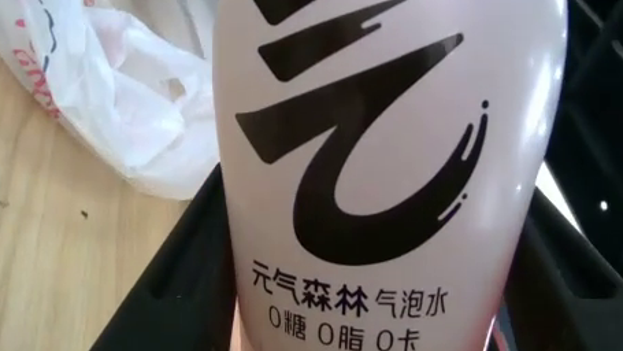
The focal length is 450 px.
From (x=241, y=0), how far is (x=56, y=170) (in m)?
0.23

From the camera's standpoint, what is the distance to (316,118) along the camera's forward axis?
69mm

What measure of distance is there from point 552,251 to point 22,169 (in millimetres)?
236

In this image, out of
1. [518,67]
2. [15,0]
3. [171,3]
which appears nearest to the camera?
[518,67]

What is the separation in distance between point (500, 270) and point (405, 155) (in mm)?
35

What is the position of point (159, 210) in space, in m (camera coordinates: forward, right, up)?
(0.398, -0.133, -0.031)

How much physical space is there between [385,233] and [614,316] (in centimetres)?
4.1

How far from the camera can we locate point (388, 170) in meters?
0.07

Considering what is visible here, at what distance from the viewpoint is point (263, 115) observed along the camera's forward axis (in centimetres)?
7.2

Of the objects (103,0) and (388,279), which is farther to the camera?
(103,0)

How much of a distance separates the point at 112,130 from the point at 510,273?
0.21 metres

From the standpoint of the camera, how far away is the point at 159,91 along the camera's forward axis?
12.36 inches

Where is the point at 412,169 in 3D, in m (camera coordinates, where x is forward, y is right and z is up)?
(0.069, 0.016, 0.001)

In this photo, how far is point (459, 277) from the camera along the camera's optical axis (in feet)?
0.26

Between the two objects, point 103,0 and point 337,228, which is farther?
point 103,0

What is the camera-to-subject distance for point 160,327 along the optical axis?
75 mm

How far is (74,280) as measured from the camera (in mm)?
250

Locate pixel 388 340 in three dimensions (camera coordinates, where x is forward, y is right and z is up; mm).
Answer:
(82, 14, -31)

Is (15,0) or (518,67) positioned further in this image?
(15,0)

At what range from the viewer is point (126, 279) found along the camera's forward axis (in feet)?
1.02

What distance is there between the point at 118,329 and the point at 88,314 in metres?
0.21

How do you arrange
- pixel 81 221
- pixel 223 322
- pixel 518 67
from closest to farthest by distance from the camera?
pixel 518 67
pixel 223 322
pixel 81 221

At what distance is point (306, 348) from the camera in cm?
8.6
